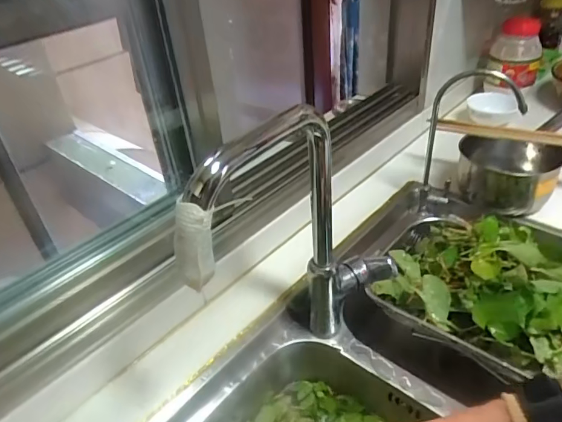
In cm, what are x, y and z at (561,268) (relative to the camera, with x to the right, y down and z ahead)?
(38.4, 7.9, 61.1)

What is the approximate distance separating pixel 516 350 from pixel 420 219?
0.995ft

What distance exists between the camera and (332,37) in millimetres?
2021

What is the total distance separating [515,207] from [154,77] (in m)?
0.602

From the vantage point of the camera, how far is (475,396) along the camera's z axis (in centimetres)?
66.9

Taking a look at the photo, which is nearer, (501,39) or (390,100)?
(390,100)

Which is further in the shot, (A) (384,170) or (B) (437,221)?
(A) (384,170)

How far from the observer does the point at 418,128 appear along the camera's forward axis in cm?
96.5

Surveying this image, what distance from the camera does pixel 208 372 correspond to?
55.1cm

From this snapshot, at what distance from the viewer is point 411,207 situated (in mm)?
837

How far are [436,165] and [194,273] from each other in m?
0.699

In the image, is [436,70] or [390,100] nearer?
[390,100]

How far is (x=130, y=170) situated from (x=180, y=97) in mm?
2272

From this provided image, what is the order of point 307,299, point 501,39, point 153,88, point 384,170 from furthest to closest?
point 501,39 > point 384,170 > point 307,299 > point 153,88

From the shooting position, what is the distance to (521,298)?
57.1cm

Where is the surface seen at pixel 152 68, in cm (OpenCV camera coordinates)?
(-15.2, -16.9, 52.9)

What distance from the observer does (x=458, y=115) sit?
1.073 metres

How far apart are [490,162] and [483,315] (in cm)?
37.1

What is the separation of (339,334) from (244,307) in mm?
145

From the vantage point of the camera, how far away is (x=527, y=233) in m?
0.672

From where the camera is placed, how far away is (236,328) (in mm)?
683

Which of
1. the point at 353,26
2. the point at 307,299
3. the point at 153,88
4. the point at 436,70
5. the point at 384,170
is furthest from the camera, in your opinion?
the point at 353,26

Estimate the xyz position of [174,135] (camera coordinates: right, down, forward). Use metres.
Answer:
(-0.136, -0.096, 0.568)
